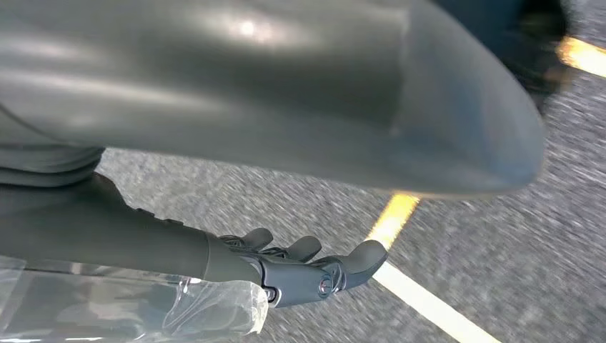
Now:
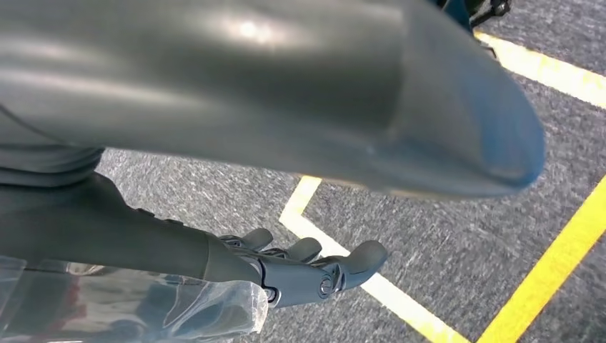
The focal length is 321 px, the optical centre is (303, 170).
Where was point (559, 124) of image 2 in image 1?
out of view
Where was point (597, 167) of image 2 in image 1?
out of view
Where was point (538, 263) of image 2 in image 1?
out of view
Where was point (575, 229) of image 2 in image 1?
out of view
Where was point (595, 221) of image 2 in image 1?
out of view
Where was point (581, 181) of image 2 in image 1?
out of view
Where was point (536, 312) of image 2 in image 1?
out of view
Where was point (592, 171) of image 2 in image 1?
out of view
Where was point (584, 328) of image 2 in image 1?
out of view
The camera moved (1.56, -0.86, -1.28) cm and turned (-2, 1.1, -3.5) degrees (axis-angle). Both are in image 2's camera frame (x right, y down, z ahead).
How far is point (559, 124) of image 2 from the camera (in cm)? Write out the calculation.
Match in image 1: out of view, so can't triangulate
Estimated depth: about 13.7 cm
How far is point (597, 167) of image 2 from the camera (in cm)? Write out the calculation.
Match in image 1: out of view, so can't triangulate
Estimated depth: about 13.1 cm
